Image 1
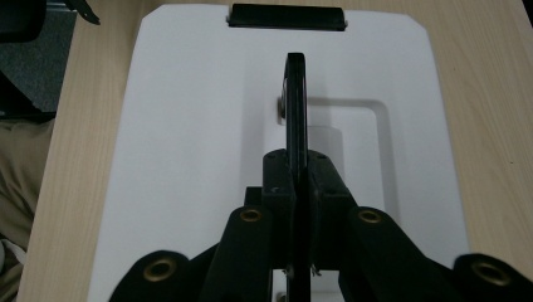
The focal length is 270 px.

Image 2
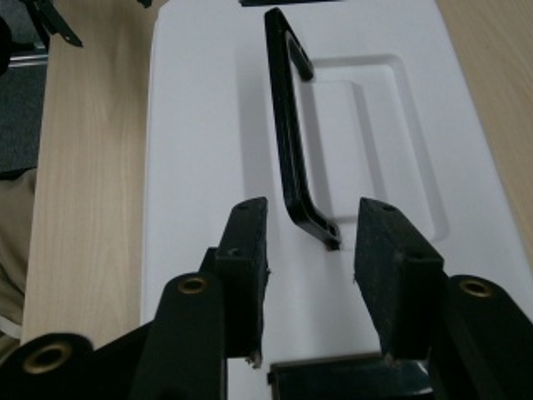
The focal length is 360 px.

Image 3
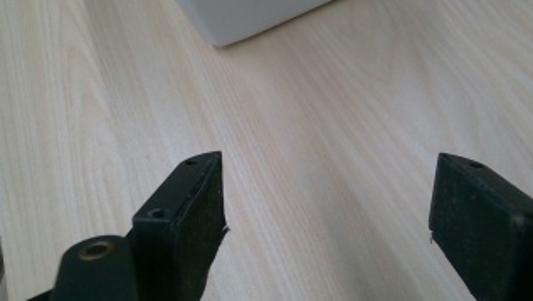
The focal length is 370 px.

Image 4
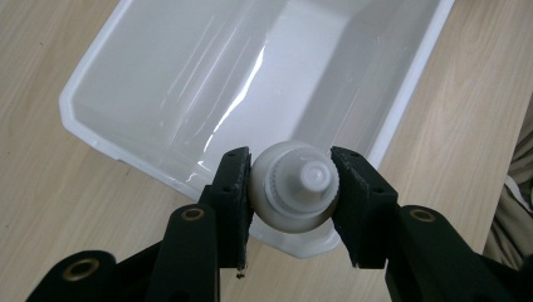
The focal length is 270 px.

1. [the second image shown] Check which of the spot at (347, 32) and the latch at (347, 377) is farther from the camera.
spot at (347, 32)
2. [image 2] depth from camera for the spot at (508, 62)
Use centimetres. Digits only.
38.4
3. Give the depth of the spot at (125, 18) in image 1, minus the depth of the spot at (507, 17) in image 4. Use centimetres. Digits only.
5.3
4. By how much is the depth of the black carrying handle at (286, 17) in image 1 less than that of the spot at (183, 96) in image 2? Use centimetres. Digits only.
5.4
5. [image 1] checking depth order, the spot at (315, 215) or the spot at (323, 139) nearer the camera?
spot at (315, 215)
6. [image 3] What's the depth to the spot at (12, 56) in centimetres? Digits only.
26.9
